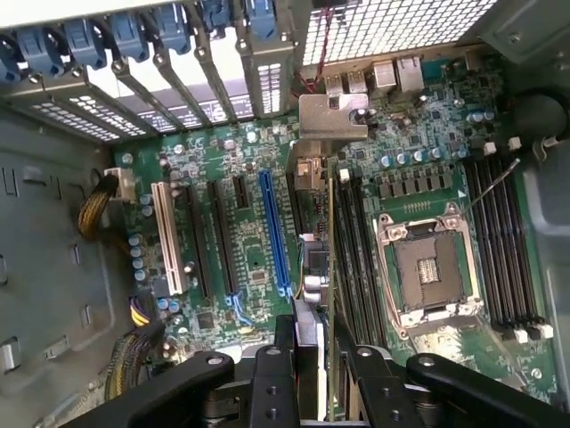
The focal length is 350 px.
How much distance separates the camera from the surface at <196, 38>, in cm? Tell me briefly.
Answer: 16.7 cm from the camera.
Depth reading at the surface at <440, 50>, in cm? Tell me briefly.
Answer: The camera is 25.1 cm from the surface at <440, 50>.
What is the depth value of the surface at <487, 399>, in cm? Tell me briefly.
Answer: Close to 8.2 cm.
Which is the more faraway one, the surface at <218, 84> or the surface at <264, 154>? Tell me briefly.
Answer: The surface at <264, 154> is further.
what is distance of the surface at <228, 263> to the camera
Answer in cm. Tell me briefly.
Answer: About 26.9 cm from the camera.
